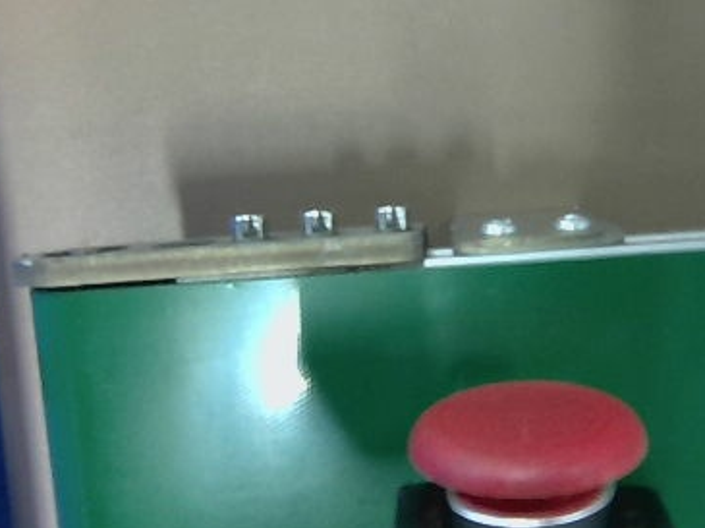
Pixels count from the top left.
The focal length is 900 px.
1. real length of the red button at (520, 447)? Tell me briefly.
around 40 mm
2. What's the depth of the red button at (520, 447) in this frame? Tell me briefly.
Around 146 mm.
